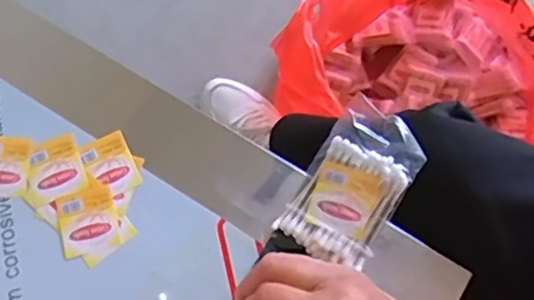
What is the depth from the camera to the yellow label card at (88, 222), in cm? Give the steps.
Edges: (80, 191), (97, 262)
Real span across the line of sight ~ 5.1 cm
Span in the image = sqrt((97 - 80)**2 + (262 - 191)**2) = 73 px
Focal length ~ 600 px
Depth = focal length * real span / span in the image = 600 * 5.1 / 73 = 41.9 cm
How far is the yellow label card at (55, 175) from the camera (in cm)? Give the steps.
Edges: (24, 198), (85, 171)
Real span across the line of sight ~ 4.7 cm
Span in the image = sqrt((85 - 24)**2 + (198 - 171)**2) = 67 px
Depth = focal length * real span / span in the image = 600 * 4.7 / 67 = 42.1 cm
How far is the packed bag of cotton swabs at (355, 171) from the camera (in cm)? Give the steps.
Edges: (364, 95), (265, 252)
Real span across the line of sight ~ 12.5 cm
Span in the image = sqrt((364 - 265)**2 + (252 - 95)**2) = 186 px
Depth = focal length * real span / span in the image = 600 * 12.5 / 186 = 40.3 cm
